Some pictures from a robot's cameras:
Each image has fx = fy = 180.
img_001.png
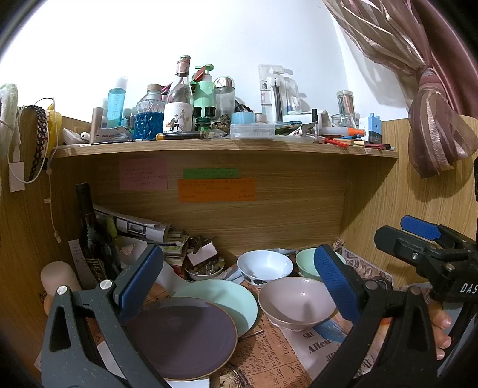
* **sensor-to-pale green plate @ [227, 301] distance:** 35.7 centimetres
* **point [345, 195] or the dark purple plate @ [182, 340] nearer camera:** the dark purple plate @ [182, 340]
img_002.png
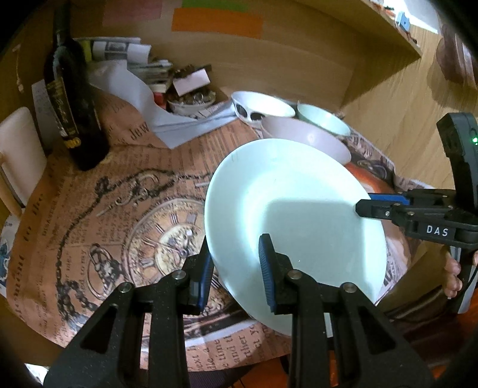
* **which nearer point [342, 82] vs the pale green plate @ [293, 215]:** the pale green plate @ [293, 215]
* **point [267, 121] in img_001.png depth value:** 41.0 centimetres
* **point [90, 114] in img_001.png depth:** 38.9 centimetres
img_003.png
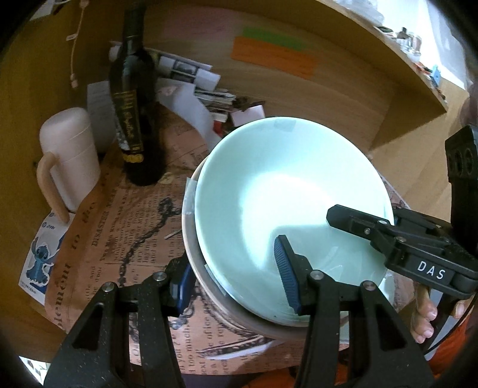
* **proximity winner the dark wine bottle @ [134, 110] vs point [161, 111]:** the dark wine bottle @ [134, 110]
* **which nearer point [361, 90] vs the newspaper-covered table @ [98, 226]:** the newspaper-covered table @ [98, 226]
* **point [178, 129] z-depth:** 29.1 centimetres
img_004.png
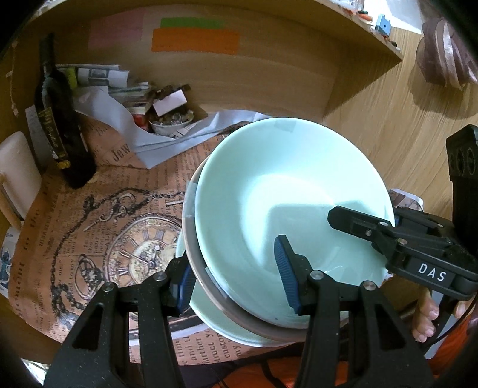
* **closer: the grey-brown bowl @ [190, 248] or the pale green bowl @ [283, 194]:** the grey-brown bowl
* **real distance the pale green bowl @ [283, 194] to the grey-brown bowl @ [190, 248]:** 9.6 centimetres
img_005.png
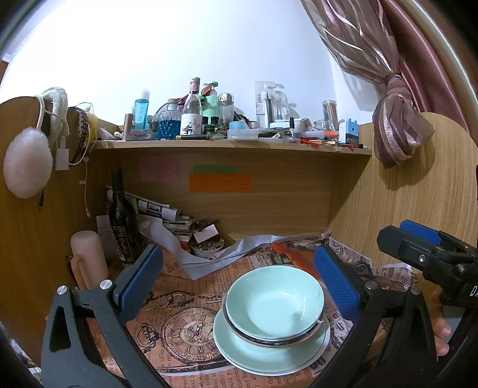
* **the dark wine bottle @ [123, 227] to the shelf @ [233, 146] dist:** 30.7 centimetres
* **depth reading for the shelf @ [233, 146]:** 37.6 centimetres
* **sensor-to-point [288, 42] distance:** 54.9 centimetres
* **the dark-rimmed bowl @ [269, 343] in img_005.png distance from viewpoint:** 16.7 centimetres
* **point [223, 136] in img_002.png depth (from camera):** 32.7 centimetres
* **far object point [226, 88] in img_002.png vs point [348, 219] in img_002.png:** point [226, 88] in img_002.png
